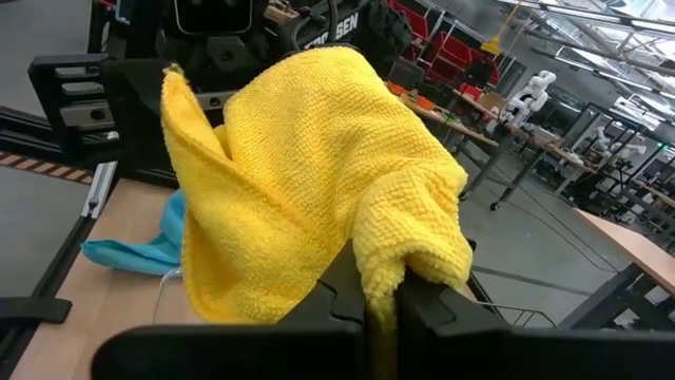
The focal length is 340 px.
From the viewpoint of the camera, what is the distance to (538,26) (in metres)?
4.540

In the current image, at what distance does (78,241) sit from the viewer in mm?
427

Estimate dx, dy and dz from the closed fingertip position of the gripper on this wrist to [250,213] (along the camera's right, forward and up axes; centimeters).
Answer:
(-4.3, 1.5, 1.0)

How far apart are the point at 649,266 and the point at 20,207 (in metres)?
2.674

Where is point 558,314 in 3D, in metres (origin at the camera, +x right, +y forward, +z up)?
(1.651, 2.557, -0.926)

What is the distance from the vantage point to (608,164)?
15.230 ft

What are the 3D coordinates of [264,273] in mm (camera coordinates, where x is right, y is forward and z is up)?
(-26, 118, -29)

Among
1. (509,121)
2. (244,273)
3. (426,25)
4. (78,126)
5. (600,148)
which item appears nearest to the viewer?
(244,273)

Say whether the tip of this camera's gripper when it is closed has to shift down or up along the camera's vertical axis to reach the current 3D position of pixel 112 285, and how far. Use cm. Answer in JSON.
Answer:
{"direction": "down", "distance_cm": 9.2}

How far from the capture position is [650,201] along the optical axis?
4452 mm

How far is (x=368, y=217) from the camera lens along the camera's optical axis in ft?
0.279

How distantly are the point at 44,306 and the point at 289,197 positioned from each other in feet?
1.230

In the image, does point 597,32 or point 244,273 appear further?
point 597,32

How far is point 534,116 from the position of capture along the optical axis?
339.5cm

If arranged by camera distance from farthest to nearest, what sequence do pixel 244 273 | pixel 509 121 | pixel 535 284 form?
pixel 509 121 > pixel 535 284 > pixel 244 273

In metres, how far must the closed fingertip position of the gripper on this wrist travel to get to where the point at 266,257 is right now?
0.037

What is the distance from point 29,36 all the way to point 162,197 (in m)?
2.688

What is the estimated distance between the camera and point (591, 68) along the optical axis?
14.643 feet

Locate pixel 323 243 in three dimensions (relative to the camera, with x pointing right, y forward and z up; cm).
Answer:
(-0.6, 11.6, -1.8)

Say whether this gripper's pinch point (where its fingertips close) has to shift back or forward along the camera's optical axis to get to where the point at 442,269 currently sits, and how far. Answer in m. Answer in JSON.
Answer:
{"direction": "back", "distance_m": 0.034}

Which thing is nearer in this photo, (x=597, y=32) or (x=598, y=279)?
(x=598, y=279)

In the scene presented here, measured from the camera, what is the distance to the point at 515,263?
2889mm

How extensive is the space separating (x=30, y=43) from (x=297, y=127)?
3.025m

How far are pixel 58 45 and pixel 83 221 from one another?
8.721ft

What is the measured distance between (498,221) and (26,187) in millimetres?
3635

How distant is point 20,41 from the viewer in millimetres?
2167
